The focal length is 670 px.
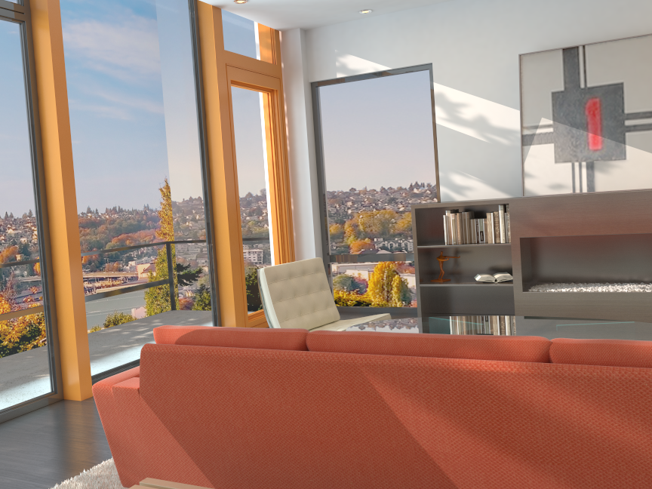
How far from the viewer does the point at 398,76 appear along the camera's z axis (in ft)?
23.0

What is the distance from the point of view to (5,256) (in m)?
4.32

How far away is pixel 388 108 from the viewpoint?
7090 mm

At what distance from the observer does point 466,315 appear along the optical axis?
6639 mm

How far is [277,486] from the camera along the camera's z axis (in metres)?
2.33

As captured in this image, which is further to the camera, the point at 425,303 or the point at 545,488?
the point at 425,303

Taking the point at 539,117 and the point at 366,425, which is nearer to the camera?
the point at 366,425

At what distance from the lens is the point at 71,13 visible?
16.0ft

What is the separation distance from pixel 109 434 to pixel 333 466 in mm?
971

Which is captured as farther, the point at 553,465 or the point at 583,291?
the point at 583,291

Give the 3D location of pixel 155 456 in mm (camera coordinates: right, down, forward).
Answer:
(-646, 806, 2544)

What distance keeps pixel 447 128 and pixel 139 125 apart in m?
3.05

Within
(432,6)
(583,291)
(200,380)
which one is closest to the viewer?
(200,380)

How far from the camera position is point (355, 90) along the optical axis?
723cm

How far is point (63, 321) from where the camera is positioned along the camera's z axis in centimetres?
463

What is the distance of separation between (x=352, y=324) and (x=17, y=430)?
222cm

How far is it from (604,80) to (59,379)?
16.7 feet

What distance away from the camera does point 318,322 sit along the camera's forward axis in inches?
193

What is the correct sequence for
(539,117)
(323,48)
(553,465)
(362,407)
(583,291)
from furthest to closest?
(323,48) → (539,117) → (583,291) → (362,407) → (553,465)

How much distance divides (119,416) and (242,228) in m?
4.22

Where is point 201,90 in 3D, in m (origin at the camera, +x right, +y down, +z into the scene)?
(-1.17, -1.45, 6.24)

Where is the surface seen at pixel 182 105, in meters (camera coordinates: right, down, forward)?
(-1.30, -1.27, 6.03)

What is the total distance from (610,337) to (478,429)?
6.23 feet
